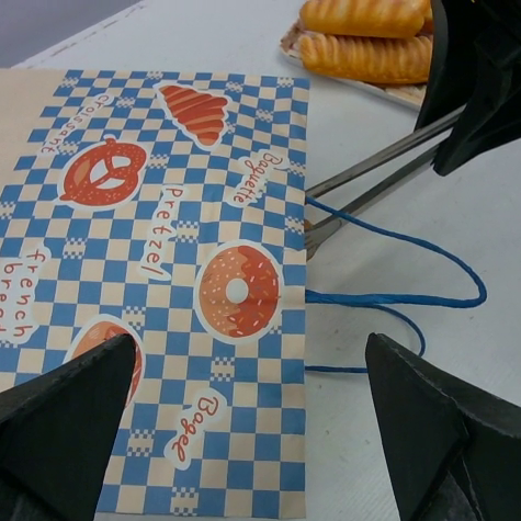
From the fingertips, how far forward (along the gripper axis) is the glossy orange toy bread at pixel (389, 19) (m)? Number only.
0.416
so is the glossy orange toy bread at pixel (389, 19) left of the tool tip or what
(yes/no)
No
